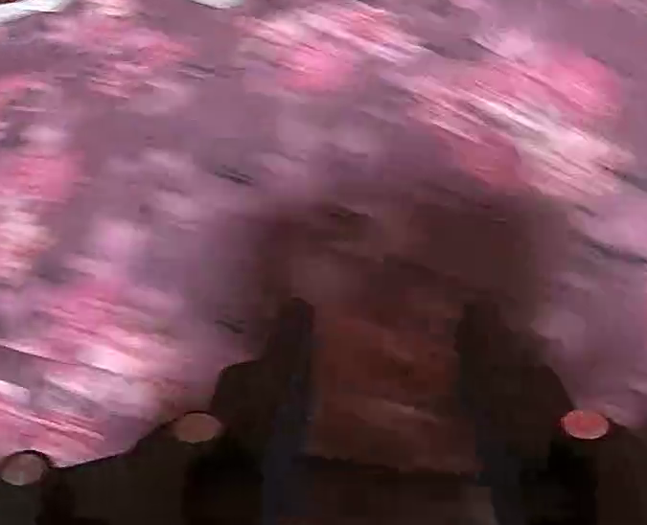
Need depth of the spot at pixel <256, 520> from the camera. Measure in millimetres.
75 millimetres
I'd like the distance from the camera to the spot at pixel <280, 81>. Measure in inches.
7.5 inches
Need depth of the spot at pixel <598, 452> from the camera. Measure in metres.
0.072 metres
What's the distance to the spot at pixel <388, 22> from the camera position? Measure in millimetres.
192 millimetres
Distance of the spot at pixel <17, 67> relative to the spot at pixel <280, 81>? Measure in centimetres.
15.1 centimetres
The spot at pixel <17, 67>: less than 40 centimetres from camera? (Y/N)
Y
